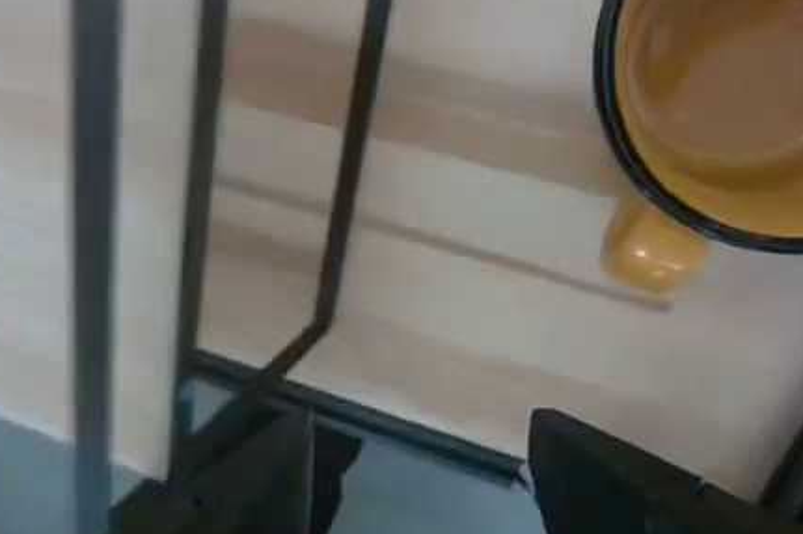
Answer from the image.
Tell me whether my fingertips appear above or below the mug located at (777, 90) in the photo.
below
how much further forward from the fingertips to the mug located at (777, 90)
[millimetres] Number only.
153
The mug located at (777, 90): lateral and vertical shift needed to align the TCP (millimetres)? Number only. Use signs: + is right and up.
(149, 60)
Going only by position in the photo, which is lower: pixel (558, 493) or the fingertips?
pixel (558, 493)
